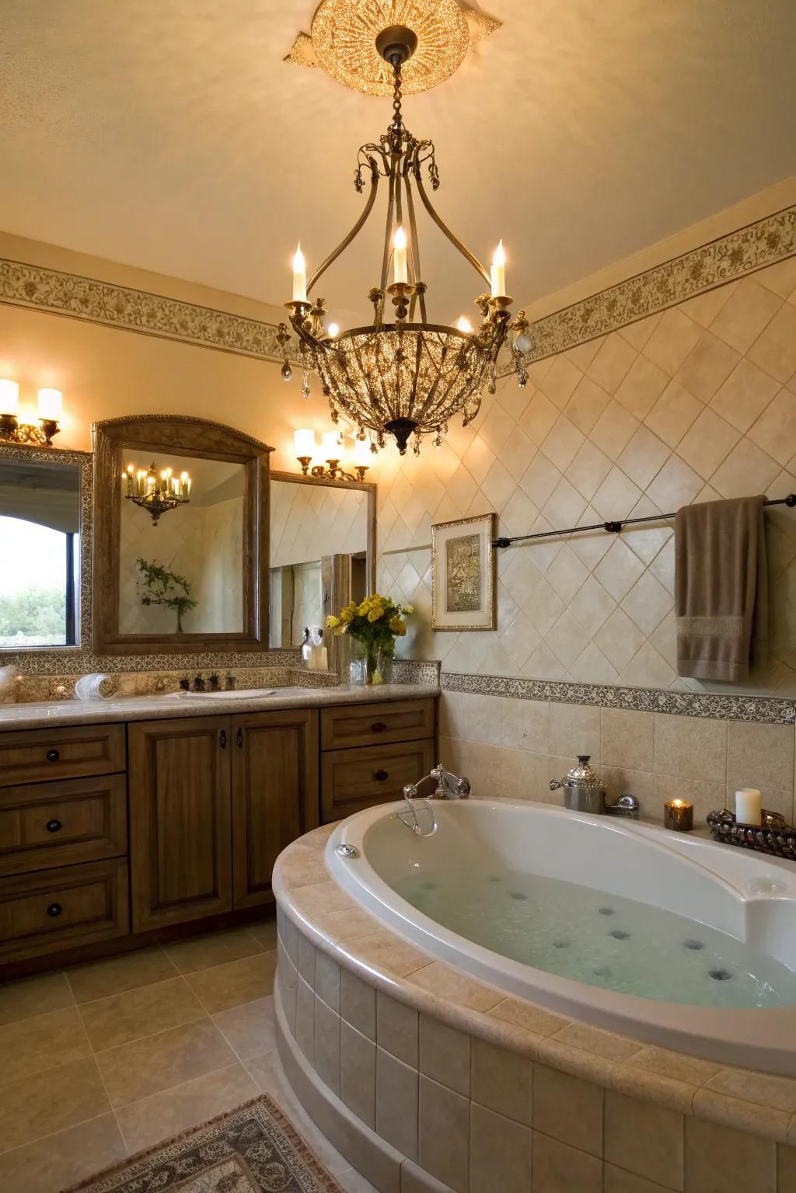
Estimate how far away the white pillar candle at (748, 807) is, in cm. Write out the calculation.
Opposite edges: (748, 788), (748, 826)
Real size ≈ 11.4 cm
Size in pixels = 826 - 788 = 38 px
Focal length ≈ 690 px
Depth = focal length · real size / size in pixels = 690 · 11.4 / 38 = 207.0 cm
